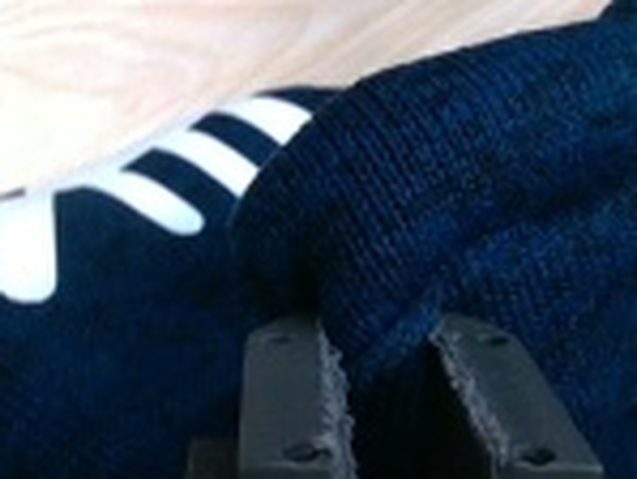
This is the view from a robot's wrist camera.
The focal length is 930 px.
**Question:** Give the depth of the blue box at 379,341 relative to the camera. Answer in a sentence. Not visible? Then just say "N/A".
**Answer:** N/A

